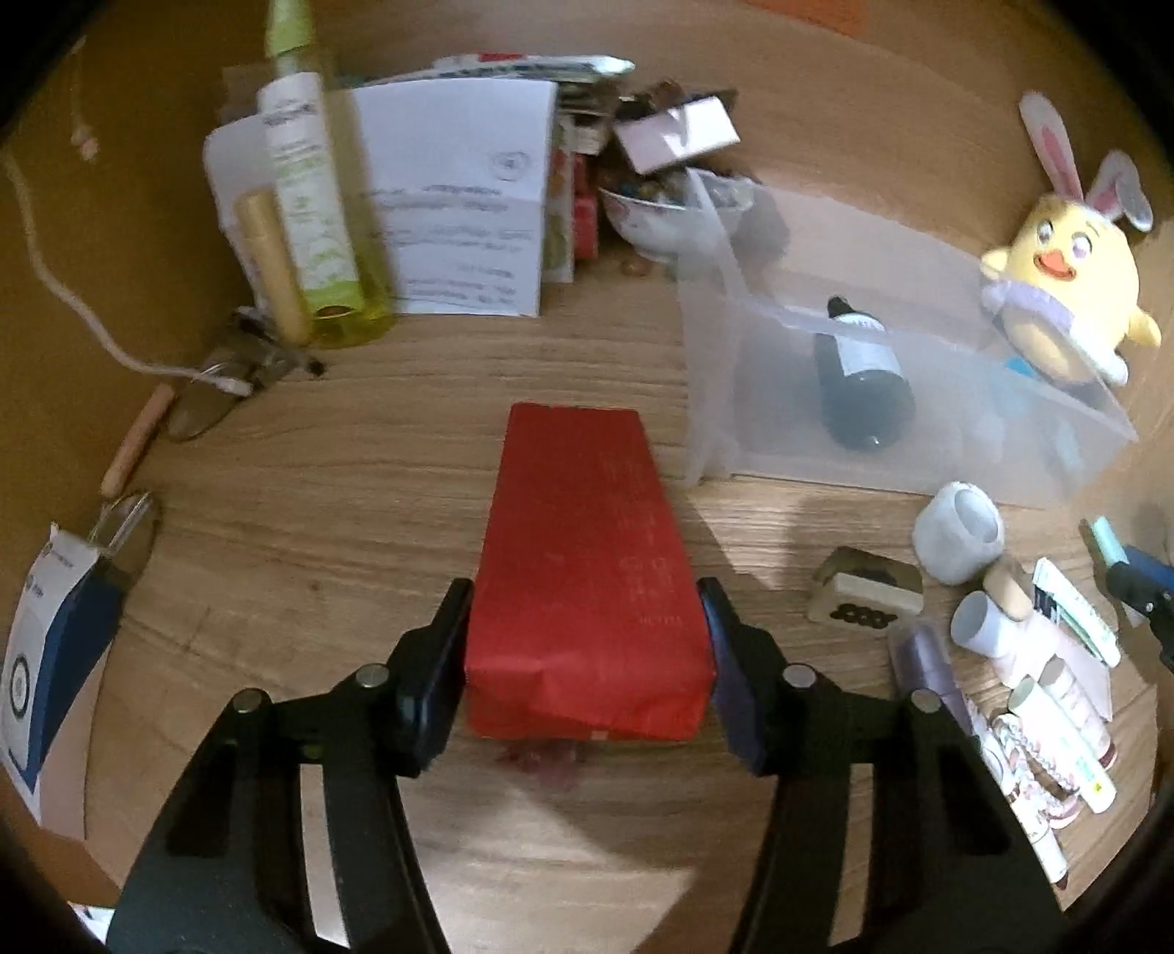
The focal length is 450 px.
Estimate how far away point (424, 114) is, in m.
0.151
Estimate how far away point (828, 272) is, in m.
0.232
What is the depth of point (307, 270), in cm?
18.5
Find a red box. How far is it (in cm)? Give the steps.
Position in the image: (584, 580)
Edge pixels: (475, 573), (693, 573)
Size in pixels = 693 − 475 = 218 px
Actual size ≈ 5.3 cm
Depth = focal length × actual size / size in pixels = 450 × 5.3 / 218 = 10.9 cm
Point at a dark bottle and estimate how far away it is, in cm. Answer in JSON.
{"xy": [863, 379], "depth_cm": 11.8}
